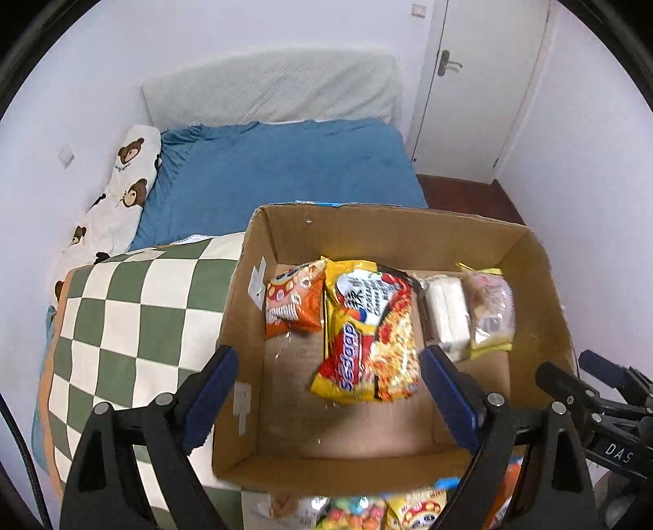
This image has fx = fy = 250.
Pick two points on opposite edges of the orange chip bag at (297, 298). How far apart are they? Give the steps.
Real size: about 5.8 cm
Edges: (266, 296), (320, 300)
Apparent size = sqrt((320 - 266)^2 + (300 - 296)^2) = 54 px
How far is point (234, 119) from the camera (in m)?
1.179
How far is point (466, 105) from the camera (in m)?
1.190
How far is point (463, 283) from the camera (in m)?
0.269
